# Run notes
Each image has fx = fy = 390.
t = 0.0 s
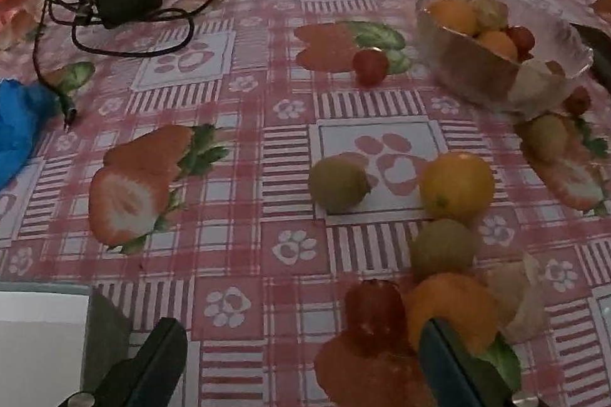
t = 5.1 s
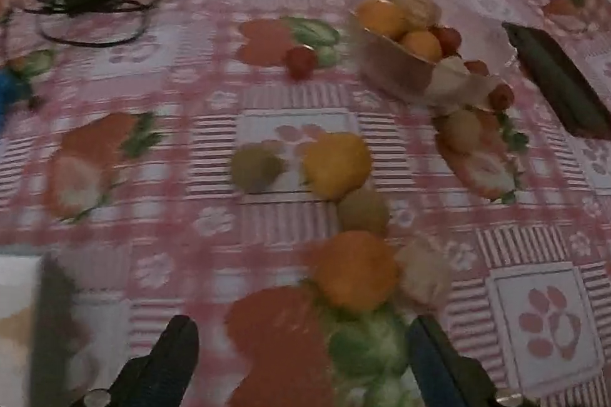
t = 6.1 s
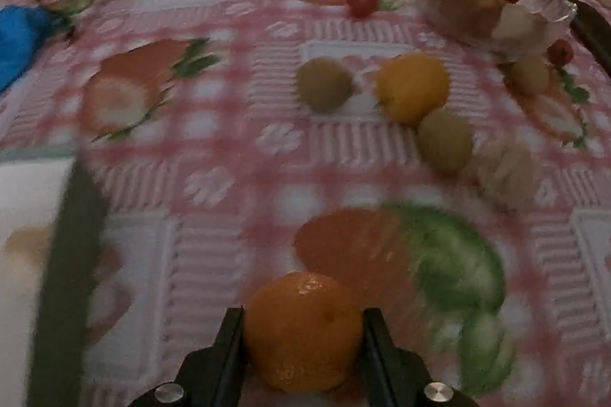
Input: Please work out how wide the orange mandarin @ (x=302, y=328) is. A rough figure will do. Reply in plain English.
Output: Width-wise, the orange mandarin @ (x=302, y=328) comes in at 33 mm.
